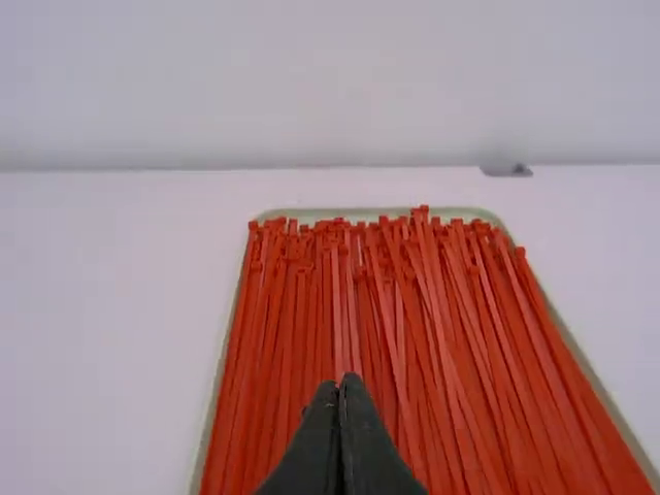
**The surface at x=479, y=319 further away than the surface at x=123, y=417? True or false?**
true

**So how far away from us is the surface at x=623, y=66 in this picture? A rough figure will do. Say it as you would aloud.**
fifty centimetres

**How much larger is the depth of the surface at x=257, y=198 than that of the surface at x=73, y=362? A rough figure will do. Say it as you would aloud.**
nineteen centimetres

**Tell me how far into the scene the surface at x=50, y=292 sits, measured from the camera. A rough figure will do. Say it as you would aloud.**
thirty-five centimetres

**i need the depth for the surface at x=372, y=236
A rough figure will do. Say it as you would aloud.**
forty centimetres

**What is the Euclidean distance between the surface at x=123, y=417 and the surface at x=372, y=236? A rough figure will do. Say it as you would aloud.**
twenty-five centimetres

